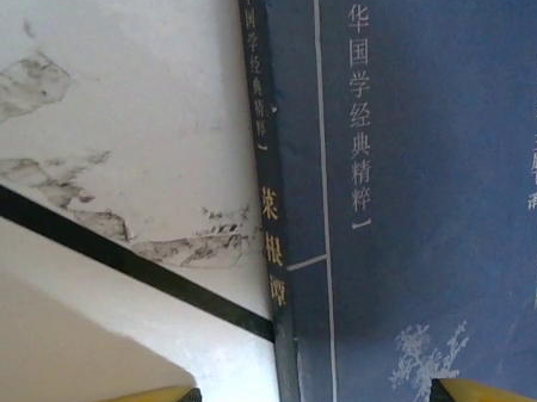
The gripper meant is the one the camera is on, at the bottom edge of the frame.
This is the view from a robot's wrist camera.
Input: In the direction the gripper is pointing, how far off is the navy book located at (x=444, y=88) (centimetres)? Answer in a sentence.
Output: Along where the gripper points, the separation between its tips and the navy book located at (x=444, y=88) is 2.7 cm.
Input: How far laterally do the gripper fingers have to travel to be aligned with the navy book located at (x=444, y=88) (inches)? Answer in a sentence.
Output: To line the gripper up with the navy book located at (x=444, y=88), it needs to move 1.0 in right.
